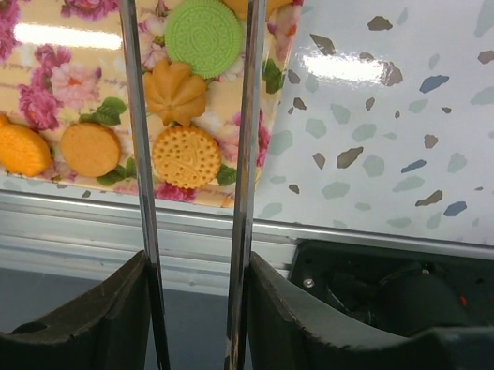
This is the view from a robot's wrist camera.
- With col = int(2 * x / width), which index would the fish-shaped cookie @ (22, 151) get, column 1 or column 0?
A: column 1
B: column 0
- B
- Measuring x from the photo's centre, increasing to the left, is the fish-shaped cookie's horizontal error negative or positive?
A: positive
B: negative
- A
